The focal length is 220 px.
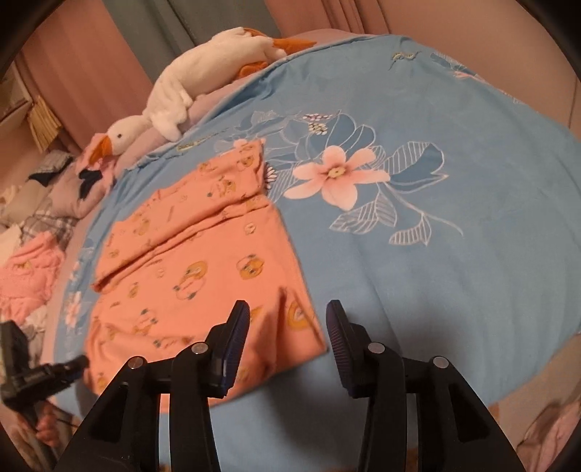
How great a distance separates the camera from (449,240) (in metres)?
0.145

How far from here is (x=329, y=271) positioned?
0.556ft

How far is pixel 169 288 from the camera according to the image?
0.222 metres

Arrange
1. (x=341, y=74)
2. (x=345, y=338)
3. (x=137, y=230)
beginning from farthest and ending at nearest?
(x=341, y=74) → (x=137, y=230) → (x=345, y=338)

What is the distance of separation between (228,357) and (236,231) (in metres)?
0.171

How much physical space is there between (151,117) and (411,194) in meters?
0.842

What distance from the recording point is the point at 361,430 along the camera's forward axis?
0.324ft

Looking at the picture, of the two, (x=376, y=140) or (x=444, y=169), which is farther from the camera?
(x=376, y=140)

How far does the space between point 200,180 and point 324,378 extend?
0.311 m

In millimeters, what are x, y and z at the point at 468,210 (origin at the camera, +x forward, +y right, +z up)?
(149, 157, 35)

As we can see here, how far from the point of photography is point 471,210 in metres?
0.148

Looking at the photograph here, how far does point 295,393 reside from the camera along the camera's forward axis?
0.126 meters

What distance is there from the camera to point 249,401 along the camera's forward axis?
0.430 ft

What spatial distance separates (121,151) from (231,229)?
760 millimetres

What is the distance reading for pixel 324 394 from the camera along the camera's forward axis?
0.394ft

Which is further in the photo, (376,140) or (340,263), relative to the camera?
(376,140)

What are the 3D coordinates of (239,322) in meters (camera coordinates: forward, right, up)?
(0.098, -0.023, -0.034)

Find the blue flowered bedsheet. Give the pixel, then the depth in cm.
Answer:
[454,254], 13.8 cm
